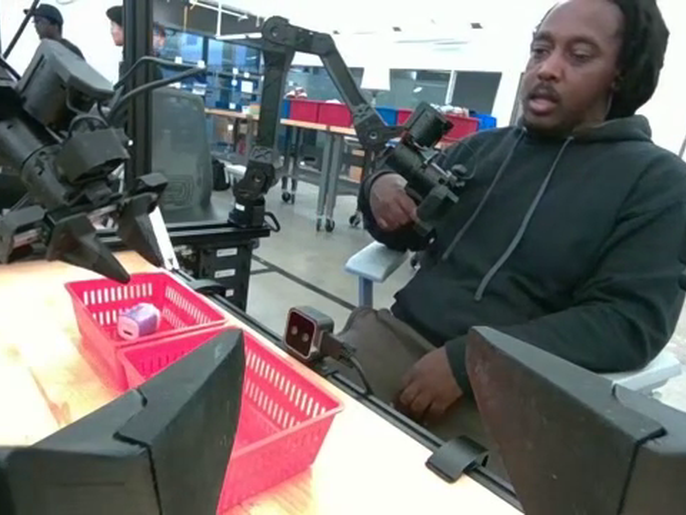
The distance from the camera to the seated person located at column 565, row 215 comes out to 2 ft.
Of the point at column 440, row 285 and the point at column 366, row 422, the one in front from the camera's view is the point at column 366, row 422.
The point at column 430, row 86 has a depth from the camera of 14 ft.
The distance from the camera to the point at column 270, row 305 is 8 ft.
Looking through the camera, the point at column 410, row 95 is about 14 ft away.
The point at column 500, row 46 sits 13 ft from the camera.
